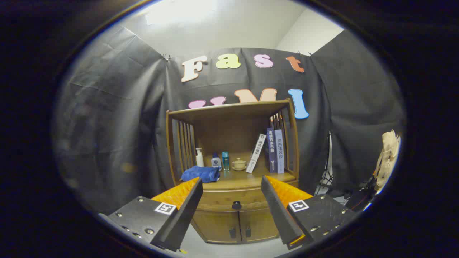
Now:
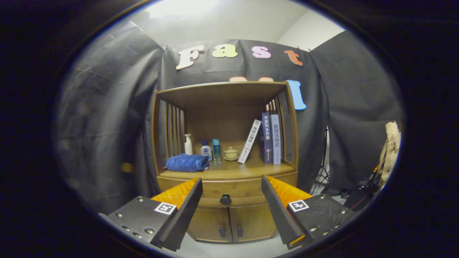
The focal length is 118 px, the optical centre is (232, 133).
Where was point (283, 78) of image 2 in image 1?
[286, 87]
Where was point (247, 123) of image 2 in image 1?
[253, 134]
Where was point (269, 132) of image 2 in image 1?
[273, 145]
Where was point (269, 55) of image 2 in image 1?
[271, 64]
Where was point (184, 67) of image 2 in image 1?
[189, 79]
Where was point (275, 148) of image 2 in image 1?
[279, 160]
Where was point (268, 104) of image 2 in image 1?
[272, 116]
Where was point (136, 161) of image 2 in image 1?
[149, 172]
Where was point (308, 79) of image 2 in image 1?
[310, 86]
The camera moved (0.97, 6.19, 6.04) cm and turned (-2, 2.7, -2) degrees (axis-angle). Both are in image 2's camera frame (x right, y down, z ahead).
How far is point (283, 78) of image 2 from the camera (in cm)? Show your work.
Same point in image 1: (286, 87)
Lens distortion: too large to triangulate
Depth ≈ 82.7 cm
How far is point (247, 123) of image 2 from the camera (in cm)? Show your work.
Same point in image 1: (253, 134)
Lens distortion: small
Corrected for the turn = (253, 134) rotated by (2, -2.7, 2) degrees = (247, 131)
Shift in y = 131 − 123 = 8 px, too small to triangulate
Depth ≈ 73.4 cm
